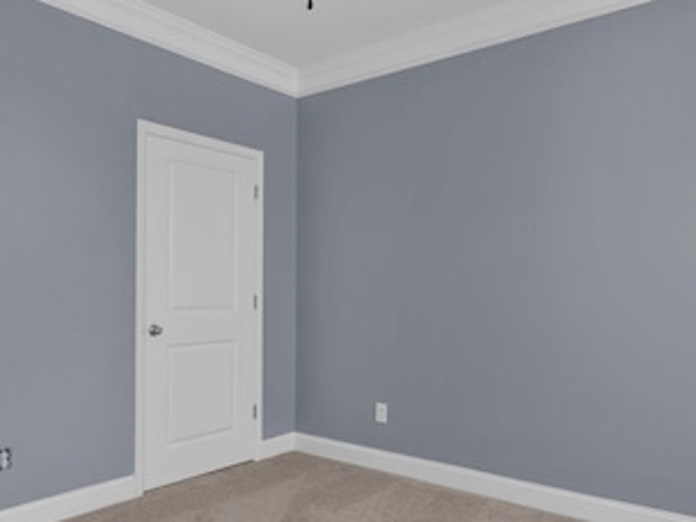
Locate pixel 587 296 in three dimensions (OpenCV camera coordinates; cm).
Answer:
(123, 19, 338)

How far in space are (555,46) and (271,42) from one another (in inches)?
68.2

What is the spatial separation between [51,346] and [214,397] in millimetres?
1167

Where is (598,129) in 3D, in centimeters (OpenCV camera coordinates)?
(127, -67, 337)

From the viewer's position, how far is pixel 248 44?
418 centimetres

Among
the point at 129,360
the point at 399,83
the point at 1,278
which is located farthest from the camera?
the point at 399,83

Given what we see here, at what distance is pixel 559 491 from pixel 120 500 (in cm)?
236

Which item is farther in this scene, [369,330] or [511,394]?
[369,330]

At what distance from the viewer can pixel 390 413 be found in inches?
162

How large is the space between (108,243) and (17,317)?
0.64 m

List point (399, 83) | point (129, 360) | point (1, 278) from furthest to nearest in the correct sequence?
1. point (399, 83)
2. point (129, 360)
3. point (1, 278)

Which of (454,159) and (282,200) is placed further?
(282,200)

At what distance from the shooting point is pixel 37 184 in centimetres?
314

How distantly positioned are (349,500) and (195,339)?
4.39ft

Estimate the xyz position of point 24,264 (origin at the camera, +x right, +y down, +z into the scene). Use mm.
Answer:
(-1583, 19, 3062)

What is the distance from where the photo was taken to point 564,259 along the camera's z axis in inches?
136

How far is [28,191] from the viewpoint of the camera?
122 inches

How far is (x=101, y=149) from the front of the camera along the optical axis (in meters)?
3.44

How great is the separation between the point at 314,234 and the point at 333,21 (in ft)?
4.71

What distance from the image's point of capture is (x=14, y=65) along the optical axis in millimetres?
3075

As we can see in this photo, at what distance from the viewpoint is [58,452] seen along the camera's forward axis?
317cm

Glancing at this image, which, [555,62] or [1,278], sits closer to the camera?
[1,278]

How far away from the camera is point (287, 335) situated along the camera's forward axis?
15.1ft
